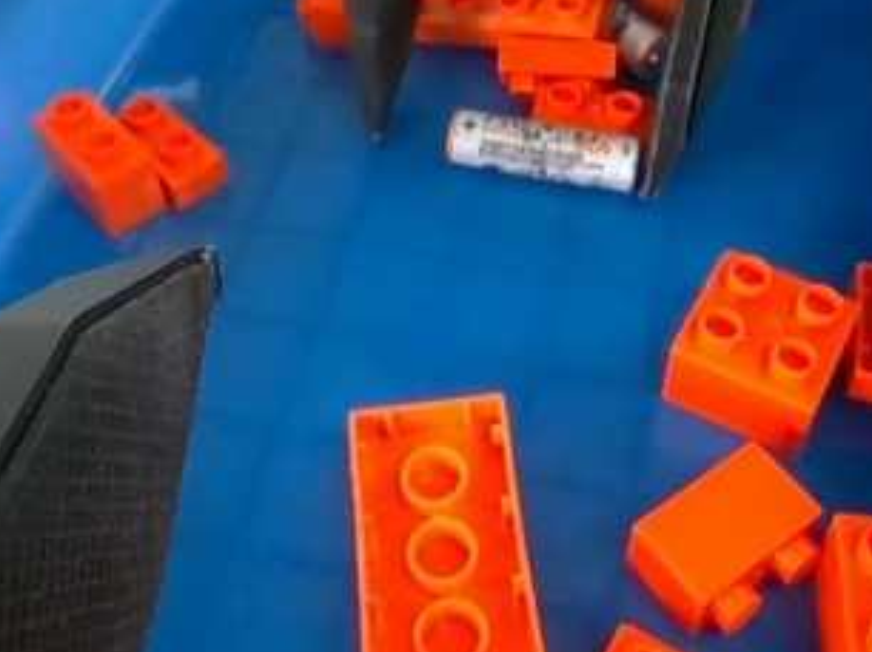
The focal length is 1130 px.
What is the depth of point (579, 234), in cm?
25.4
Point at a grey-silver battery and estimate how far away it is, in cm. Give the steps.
Location: (517, 146)
Endpoints: (447, 135), (635, 166)
Apparent size = sqrt((635 - 447)^2 + (166 - 135)^2) = 191 px
Actual size ≈ 4.4 cm
Distance = focal length * actual size / apparent size = 1130 * 4.4 / 191 = 26.0 cm
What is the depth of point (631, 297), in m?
0.242
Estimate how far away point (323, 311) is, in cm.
23.9
